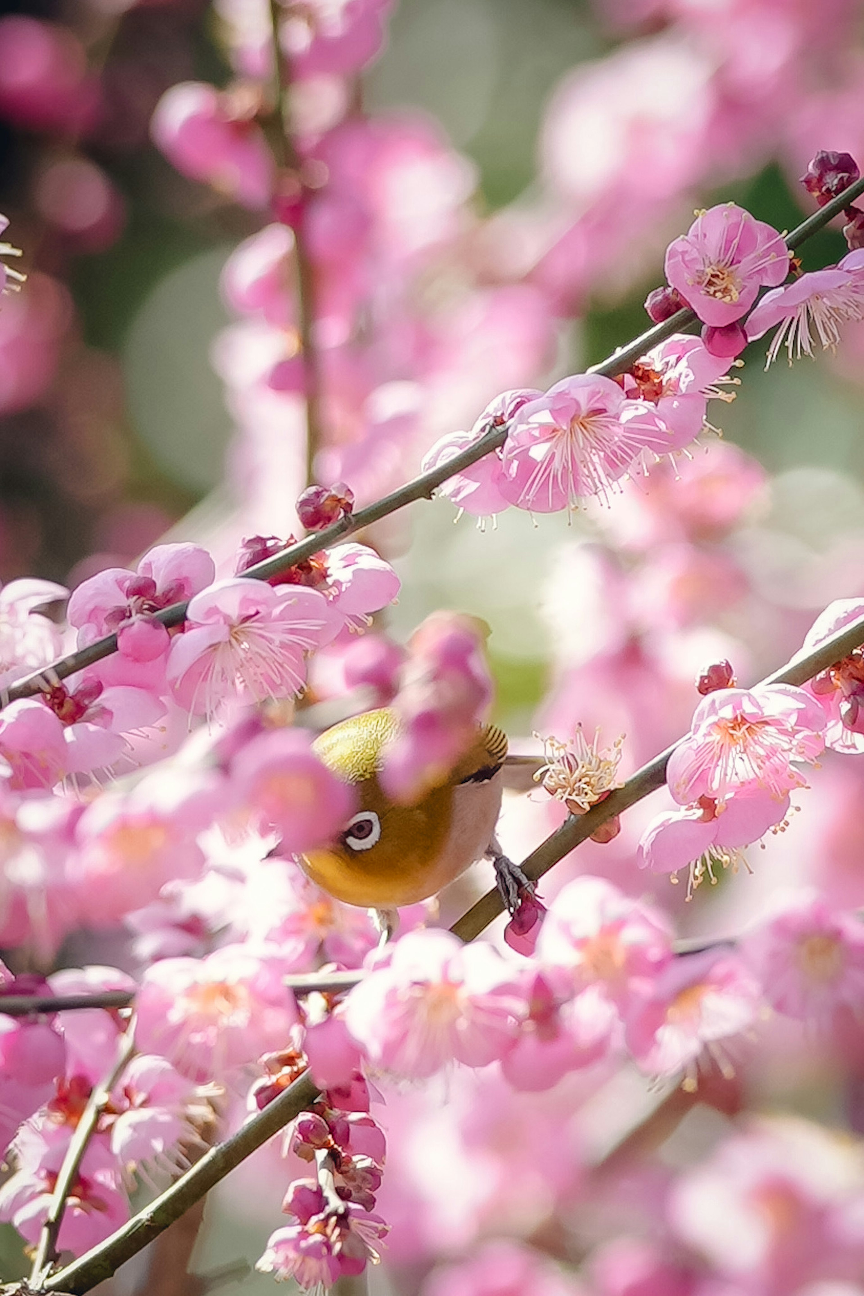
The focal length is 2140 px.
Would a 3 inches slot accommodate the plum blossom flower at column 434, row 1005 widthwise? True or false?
true
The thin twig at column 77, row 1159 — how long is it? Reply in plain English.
Somewhere around 2.0 inches.
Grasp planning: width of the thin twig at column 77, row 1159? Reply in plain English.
0.1 inches, roughly.
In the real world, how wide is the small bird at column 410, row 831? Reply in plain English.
About 1.5 inches.
